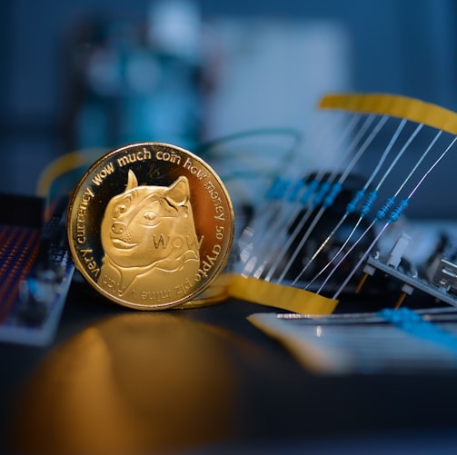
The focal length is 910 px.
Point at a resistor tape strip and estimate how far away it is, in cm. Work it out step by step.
Pixel: (279, 295)
Edge pixels: (227, 284), (334, 308)
Span in the image = √((334 − 227)² + (308 − 284)²) = 110 px
True span ≈ 2.7 cm
Depth = focal length × true span ÷ span in the image = 910 × 2.7 ÷ 110 = 22.3 cm
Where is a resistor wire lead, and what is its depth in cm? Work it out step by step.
Pixel: (355, 204)
Edge pixels: (306, 288), (406, 121)
Span in the image = √((406 − 306)² + (288 − 121)²) = 195 px
True span ≈ 4.9 cm
Depth = focal length × true span ÷ span in the image = 910 × 4.9 ÷ 195 = 22.9 cm
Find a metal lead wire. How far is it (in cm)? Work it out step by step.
Pixel: (322, 208)
Edge pixels: (269, 279), (385, 115)
Span in the image = √((385 − 269)² + (279 − 115)²) = 201 px
True span ≈ 5.3 cm
Depth = focal length × true span ÷ span in the image = 910 × 5.3 ÷ 201 = 24.0 cm
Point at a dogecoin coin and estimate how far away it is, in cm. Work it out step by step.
Pixel: (151, 226)
Edge pixels: (85, 173), (214, 277)
Span in the image = √((214 − 85)² + (277 − 173)²) = 166 px
True span ≈ 4.0 cm
Depth = focal length × true span ÷ span in the image = 910 × 4.0 ÷ 166 = 21.9 cm
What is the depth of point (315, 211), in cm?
24.5
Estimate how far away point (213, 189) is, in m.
0.220
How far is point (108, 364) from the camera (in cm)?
17.9
